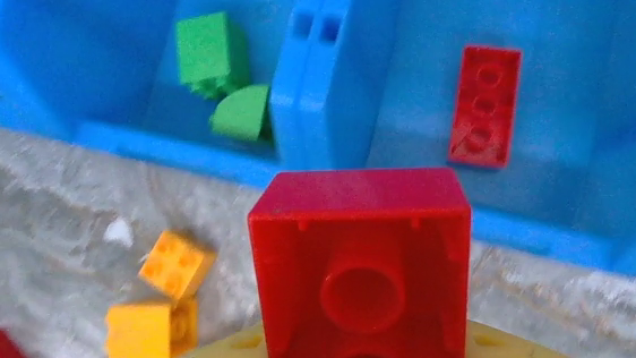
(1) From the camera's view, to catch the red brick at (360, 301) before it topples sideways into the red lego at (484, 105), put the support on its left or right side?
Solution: right
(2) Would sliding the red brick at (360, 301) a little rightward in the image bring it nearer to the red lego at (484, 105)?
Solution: yes
